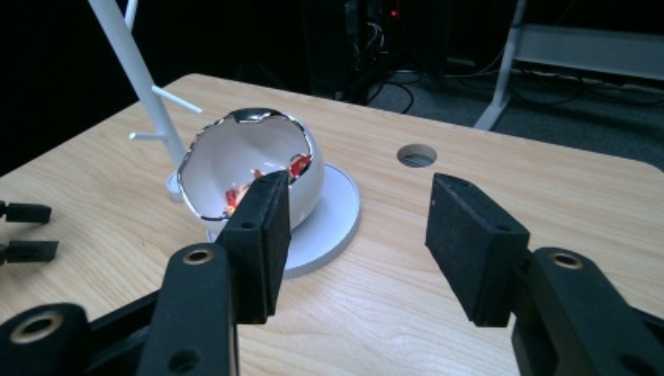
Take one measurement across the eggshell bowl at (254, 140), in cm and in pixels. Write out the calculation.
Physical span ≈ 13.8 cm
Edge pixels: (177, 175), (323, 164)
Apparent span = √((323 − 177)² + (175 − 164)²) = 146 px
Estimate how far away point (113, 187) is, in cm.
46.1
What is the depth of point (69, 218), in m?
0.423
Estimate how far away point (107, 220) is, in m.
0.413
